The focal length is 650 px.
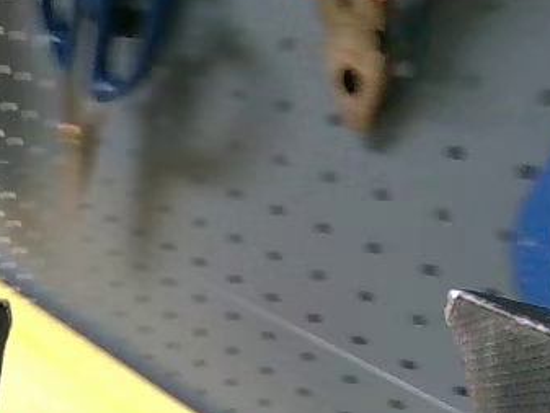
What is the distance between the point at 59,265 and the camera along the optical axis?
0.453 metres

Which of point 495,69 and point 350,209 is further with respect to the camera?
point 350,209

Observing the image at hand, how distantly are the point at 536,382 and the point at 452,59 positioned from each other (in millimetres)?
163

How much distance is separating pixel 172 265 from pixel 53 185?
110 millimetres

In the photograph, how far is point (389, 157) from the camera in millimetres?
259

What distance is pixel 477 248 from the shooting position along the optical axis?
252 millimetres

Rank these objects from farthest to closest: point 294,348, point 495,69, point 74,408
point 74,408 > point 294,348 > point 495,69

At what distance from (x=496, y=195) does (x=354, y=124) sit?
2.17 inches

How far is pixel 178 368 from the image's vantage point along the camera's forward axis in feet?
1.336

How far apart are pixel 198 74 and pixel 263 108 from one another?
0.037m

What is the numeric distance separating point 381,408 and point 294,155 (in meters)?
0.130

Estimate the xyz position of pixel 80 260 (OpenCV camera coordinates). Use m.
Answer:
(-0.135, 0.036, 0.432)

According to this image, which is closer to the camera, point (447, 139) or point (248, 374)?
point (447, 139)

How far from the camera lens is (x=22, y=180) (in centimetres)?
44.0

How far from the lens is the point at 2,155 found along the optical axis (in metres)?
0.442

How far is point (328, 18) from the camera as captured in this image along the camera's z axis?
22.3 cm

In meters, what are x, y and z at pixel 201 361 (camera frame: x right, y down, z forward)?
(-0.045, 0.095, 0.389)

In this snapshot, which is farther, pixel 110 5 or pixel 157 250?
pixel 157 250

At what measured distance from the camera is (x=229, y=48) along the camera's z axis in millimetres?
283

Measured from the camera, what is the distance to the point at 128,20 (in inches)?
10.75

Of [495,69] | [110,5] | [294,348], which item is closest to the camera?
[495,69]

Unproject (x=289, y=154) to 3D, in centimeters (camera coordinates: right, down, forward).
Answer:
(0.5, -2.2, 28.6)

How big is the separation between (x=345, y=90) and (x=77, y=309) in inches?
11.91
